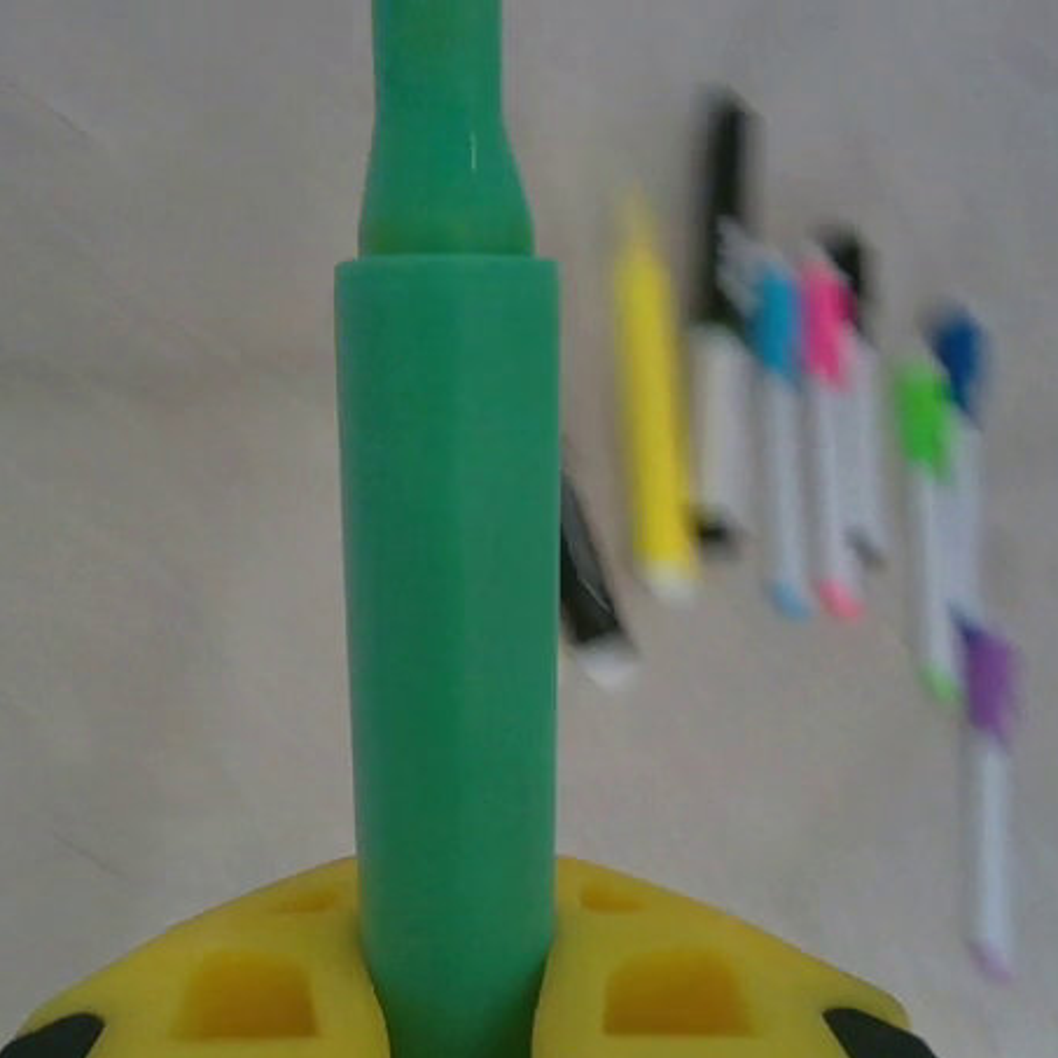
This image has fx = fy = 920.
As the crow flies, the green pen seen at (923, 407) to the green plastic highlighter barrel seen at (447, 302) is 29.2 cm.
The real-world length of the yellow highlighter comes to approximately 12.8 cm.
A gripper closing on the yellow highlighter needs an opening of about 1.7 cm.
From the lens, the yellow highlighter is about 27.1 cm away.
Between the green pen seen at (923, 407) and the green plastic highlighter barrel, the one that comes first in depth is the green plastic highlighter barrel.
